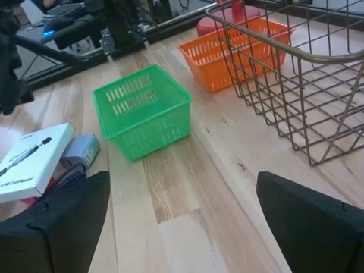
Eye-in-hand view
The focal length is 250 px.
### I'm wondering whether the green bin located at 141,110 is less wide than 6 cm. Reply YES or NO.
NO

